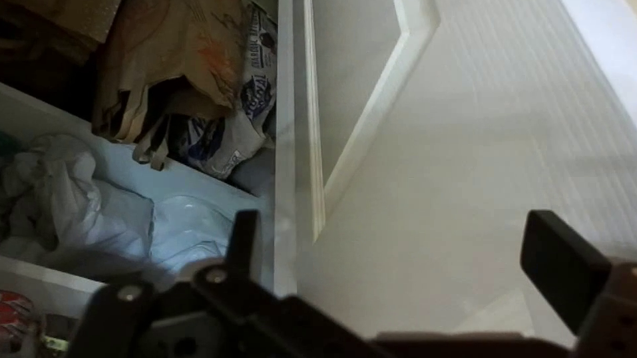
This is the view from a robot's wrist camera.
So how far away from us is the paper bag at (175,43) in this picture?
33.0 inches
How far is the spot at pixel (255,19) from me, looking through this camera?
44.1 inches
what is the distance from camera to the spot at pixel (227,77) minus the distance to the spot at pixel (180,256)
-6.2 inches
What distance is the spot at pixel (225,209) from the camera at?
44.6 inches
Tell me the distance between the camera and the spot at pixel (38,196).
34.4 inches
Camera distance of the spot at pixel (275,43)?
45.7 inches
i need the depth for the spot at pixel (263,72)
43.2 inches
